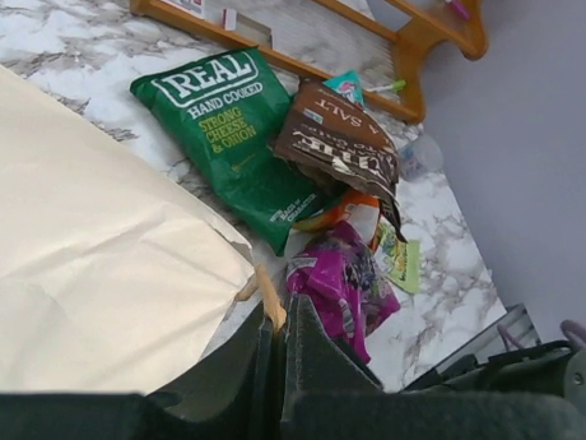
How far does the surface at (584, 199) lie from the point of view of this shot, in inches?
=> 30
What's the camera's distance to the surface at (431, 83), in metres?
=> 0.91
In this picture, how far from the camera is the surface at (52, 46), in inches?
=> 20
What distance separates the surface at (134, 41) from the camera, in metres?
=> 0.57
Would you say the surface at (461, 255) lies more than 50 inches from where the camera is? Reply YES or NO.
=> NO
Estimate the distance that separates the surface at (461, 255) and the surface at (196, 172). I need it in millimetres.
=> 483
